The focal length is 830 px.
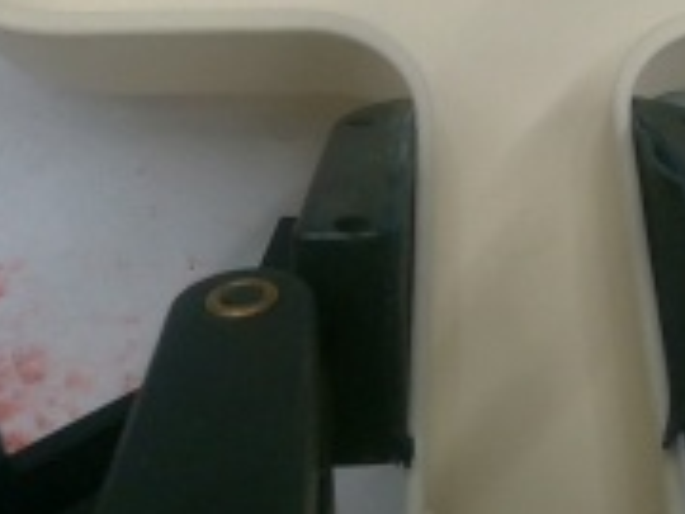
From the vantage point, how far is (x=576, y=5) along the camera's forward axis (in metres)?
0.120

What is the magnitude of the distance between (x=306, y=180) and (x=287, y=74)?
0.088ft

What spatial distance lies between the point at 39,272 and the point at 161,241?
0.019 metres

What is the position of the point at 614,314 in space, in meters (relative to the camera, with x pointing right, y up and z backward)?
(0.035, -0.007, -0.102)

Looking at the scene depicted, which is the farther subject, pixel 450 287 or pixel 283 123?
pixel 283 123

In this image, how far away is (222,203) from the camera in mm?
136

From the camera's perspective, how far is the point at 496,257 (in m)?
0.110

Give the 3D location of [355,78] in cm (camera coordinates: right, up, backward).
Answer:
(0.2, 2.3, -10.8)

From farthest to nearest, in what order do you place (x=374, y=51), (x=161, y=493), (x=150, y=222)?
(x=150, y=222)
(x=374, y=51)
(x=161, y=493)

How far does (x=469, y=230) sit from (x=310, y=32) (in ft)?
0.111

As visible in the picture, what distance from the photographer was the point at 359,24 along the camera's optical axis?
0.098 metres

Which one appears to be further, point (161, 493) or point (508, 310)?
point (508, 310)

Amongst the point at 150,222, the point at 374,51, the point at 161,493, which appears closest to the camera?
the point at 161,493

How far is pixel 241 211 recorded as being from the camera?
0.444ft

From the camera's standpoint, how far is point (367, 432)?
3.05 inches

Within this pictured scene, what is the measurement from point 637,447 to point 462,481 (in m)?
0.022

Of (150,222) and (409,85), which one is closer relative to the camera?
(409,85)

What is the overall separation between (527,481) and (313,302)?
4.5 centimetres

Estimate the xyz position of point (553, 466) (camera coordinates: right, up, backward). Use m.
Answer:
(0.027, -0.026, -0.101)

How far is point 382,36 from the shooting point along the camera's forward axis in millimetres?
99

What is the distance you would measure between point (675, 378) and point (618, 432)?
0.023m

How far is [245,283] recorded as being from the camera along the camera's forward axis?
0.073 meters

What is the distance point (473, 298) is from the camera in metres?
0.110
